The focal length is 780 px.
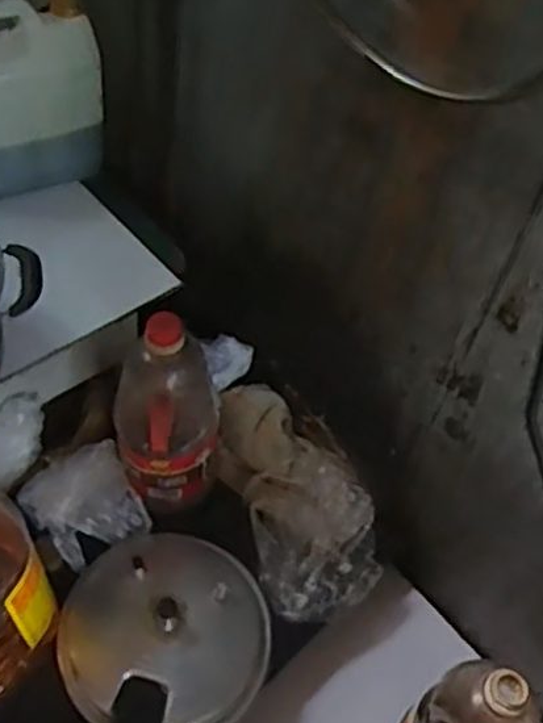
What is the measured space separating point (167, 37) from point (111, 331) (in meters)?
0.359

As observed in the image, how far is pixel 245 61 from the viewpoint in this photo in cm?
76.2

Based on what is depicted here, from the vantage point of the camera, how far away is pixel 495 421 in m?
0.730

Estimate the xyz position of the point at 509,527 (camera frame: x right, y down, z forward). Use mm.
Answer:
(229, 160, 769)

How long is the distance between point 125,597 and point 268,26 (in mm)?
635

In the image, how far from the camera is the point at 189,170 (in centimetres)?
91.8

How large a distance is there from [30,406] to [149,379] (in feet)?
0.688

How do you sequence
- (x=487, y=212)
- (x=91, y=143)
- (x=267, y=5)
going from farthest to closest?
(x=91, y=143)
(x=267, y=5)
(x=487, y=212)

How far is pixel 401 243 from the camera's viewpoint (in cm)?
70.5

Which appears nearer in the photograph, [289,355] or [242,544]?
[289,355]

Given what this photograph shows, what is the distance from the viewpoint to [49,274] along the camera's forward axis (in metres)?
0.886

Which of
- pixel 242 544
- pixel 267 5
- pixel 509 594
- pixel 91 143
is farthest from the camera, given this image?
pixel 242 544

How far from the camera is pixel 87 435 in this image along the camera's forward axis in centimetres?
95.9

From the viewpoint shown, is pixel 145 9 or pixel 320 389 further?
pixel 320 389

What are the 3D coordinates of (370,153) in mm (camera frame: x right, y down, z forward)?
(87, -184, 687)

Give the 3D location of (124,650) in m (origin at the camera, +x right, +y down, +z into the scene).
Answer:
(-0.168, 0.329, 0.893)

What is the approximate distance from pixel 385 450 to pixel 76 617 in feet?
1.264

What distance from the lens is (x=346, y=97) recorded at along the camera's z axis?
26.62 inches

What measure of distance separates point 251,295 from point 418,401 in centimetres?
25.5

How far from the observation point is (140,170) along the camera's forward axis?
0.946 metres

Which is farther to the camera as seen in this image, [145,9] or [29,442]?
[29,442]

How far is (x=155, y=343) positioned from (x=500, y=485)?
1.175 feet

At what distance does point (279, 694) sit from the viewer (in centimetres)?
85.3
